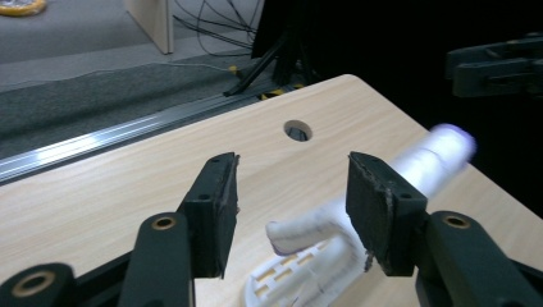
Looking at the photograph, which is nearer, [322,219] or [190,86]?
[322,219]

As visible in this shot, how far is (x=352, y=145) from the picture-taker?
1.523 feet

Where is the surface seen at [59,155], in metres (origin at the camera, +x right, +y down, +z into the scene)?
(-0.761, 0.006, 0.988)

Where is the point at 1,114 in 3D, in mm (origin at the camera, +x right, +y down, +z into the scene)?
(-1028, -150, 1053)

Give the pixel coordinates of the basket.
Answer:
(288, 274)

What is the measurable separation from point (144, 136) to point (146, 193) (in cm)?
91.9

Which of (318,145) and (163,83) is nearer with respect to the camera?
(318,145)

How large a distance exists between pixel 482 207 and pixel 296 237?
43.5cm

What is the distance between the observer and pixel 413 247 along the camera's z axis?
0.238ft

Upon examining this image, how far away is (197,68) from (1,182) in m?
0.977

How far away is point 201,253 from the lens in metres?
0.073

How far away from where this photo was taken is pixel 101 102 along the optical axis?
1.212 metres

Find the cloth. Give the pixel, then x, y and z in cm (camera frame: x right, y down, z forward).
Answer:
(428, 159), at (9.3, 0.3, 16.4)

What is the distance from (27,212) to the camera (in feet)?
0.910

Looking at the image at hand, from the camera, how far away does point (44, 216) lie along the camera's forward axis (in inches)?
10.97

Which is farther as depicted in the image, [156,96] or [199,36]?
[199,36]

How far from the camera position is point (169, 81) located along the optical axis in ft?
4.644

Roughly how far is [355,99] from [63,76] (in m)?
1.345

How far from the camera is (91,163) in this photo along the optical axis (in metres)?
0.330
